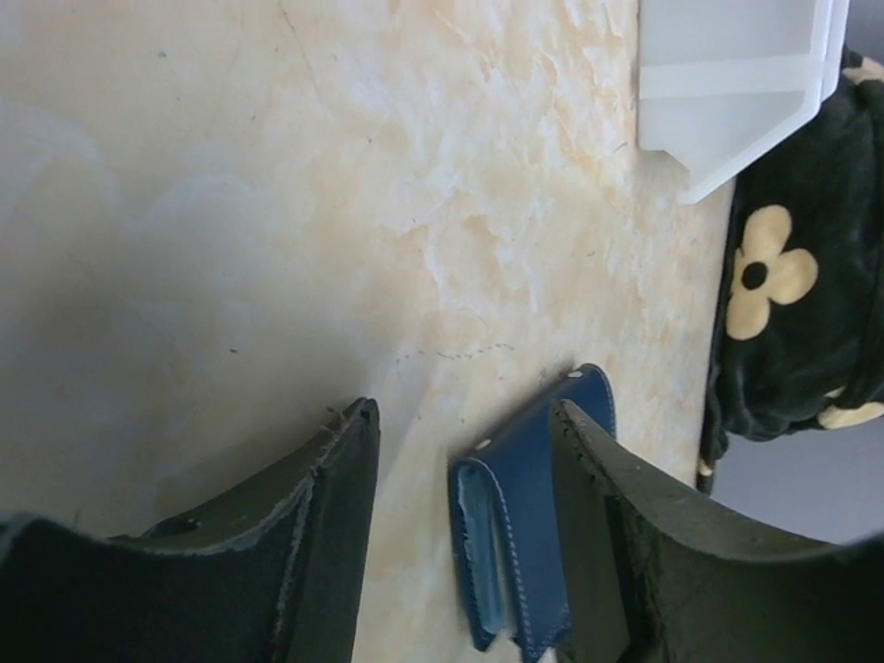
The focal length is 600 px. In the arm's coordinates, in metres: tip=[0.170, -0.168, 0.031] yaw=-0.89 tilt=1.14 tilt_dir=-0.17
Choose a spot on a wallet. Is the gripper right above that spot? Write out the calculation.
Wallet: at (506, 546)
Where the gripper would land: (390, 393)
Error right in the image: about 0.032 m
Error up in the image: about -0.058 m
Image right, in the arm's axes = (cos(yaw), sin(yaw)) = (cos(-0.89), sin(-0.89)) = (0.629, -0.777)
Image up, in the arm's axes = (-sin(yaw), cos(yaw)) = (0.777, 0.629)
Move = error right * image right + error up * image up = 0.032 * (0.629, -0.777) + (-0.058) * (0.777, 0.629) = (-0.025, -0.061) m
New position = tip + move = (0.170, -0.168) + (-0.025, -0.061) = (0.145, -0.229) m
Length of the move = sqrt((-0.025)^2 + (-0.061)^2) = 0.066 m
Lined up (within 0.02 m)? 0.066 >= 0.02, so no
